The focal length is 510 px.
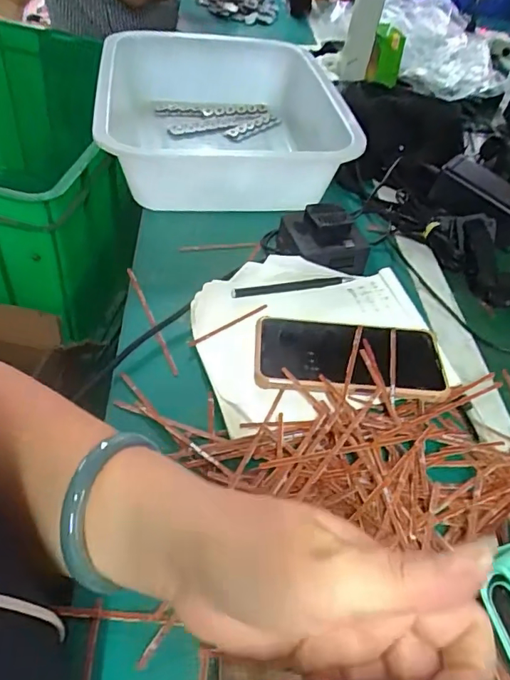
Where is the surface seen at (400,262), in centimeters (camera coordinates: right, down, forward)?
(16.2, -8.6, 56.9)

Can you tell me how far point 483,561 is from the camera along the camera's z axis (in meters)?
0.159

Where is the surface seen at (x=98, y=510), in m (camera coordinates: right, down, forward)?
(-0.067, 0.073, 0.220)

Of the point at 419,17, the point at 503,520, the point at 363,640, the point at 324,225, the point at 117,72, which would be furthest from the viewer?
the point at 419,17

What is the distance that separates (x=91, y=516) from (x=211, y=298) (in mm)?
280

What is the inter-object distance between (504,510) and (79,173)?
0.649m

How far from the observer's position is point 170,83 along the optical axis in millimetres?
856

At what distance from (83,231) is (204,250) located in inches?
14.30

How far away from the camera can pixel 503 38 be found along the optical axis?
1.164m

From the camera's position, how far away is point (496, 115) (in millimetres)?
973

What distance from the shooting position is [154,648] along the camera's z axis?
287mm

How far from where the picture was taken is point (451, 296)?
1.787 feet

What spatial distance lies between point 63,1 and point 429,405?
53.00 inches

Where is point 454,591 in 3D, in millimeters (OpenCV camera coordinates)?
(63, 79, 161)

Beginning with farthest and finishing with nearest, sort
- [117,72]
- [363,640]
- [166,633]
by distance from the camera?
[117,72], [166,633], [363,640]

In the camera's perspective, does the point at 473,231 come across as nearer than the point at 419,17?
Yes

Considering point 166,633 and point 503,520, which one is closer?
point 166,633

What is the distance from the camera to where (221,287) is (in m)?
0.483

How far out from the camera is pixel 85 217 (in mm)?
812

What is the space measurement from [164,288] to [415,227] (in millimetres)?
304

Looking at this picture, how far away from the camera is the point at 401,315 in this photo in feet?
1.672

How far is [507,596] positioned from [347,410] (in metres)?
0.158

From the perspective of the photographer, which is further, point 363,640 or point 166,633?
point 166,633
